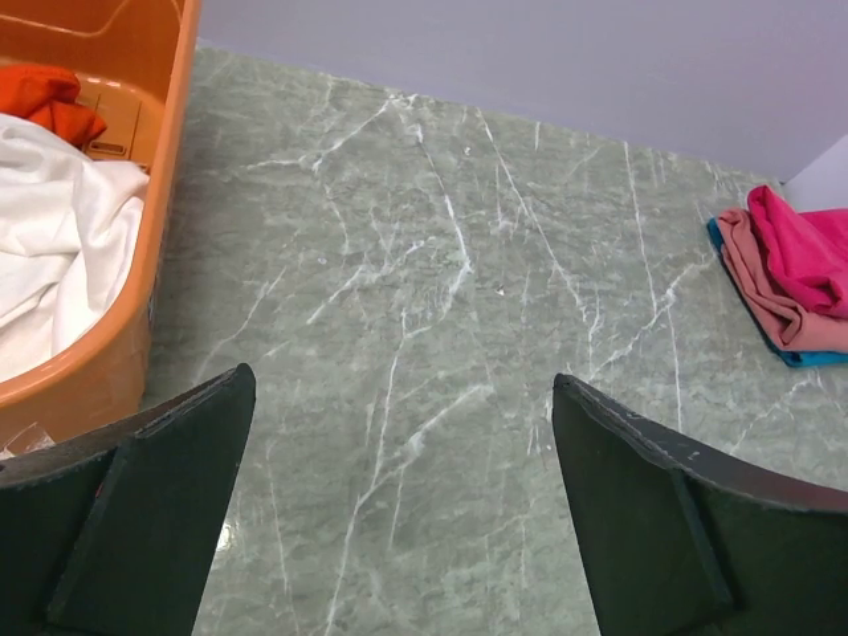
Prompt: Where is the orange basket seen at x=127, y=49 left-right relative to the gripper fingers, and how far? Tell me briefly.
Response: Around 24.5 centimeters to the left.

Prompt: How much more forward travel do the fingers need to be level with the orange basket seen at x=127, y=49? Tell me briefly.
Response: About 36.3 centimeters.

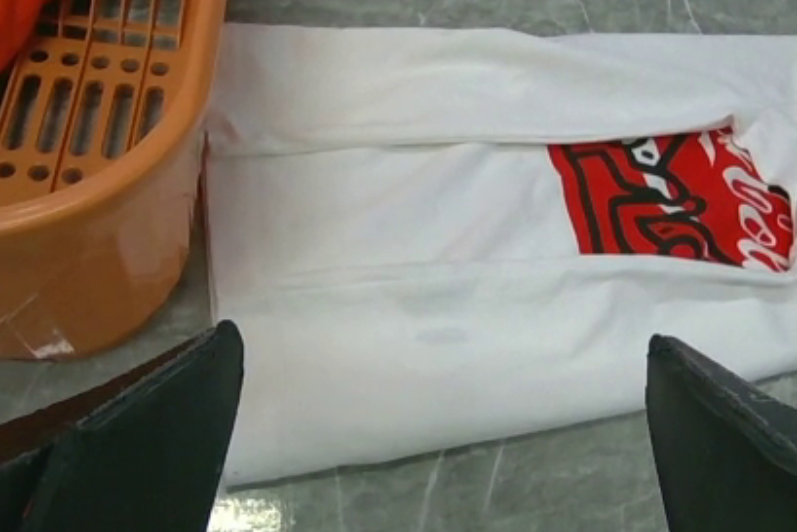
Prompt: Where is the cloth seen at x=412, y=293 left-right relative to the gripper fingers, and how far? Tell me briefly.
Response: Around 3.0 centimeters to the left.

Prompt: How much more forward travel do the fingers need to be level with the orange basket seen at x=28, y=234? Tell me briefly.
Response: About 6.4 centimeters.

